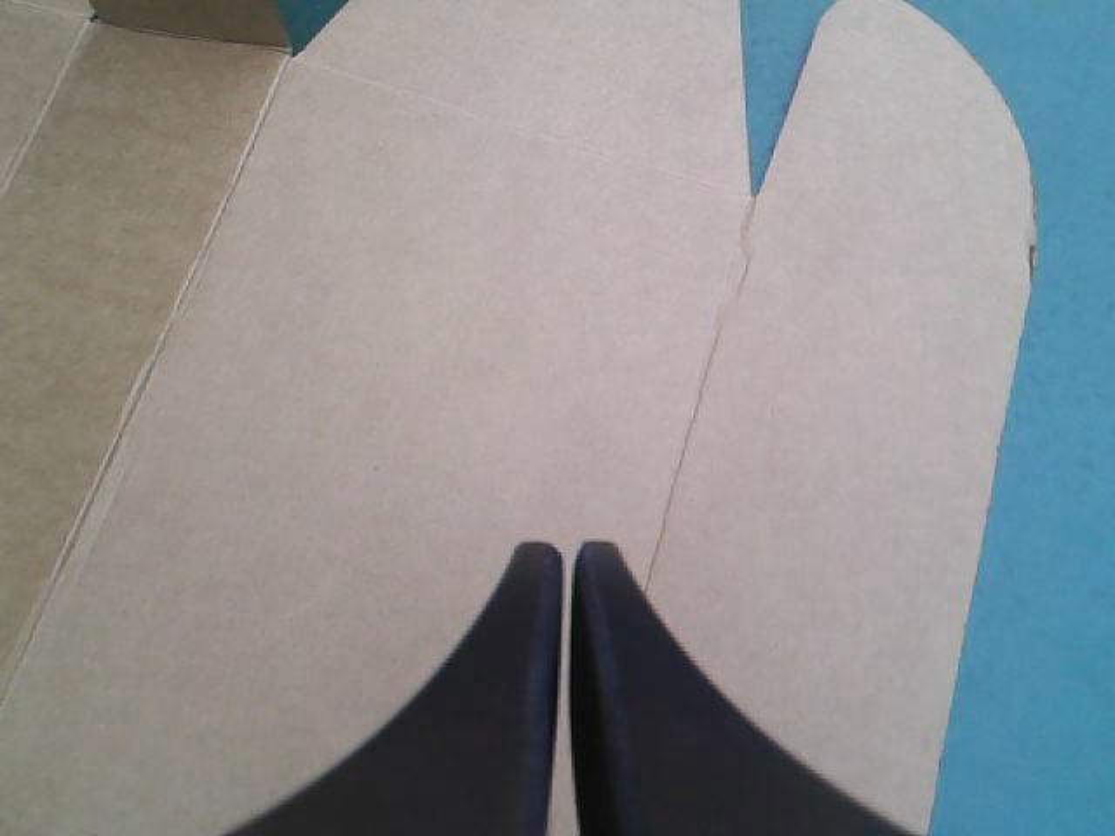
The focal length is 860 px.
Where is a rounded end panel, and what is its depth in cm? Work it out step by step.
Location: (891, 349)
Endpoints: (711, 379), (1000, 433)
Apparent span = sqrt((1000 - 711)^2 + (433 - 379)^2) = 294 px
True span: about 9.7 cm
Depth = focal length * true span / apparent span = 860 * 9.7 / 294 = 28.4 cm
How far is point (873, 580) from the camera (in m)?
0.280
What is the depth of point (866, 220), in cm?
31.2
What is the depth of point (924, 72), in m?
0.326
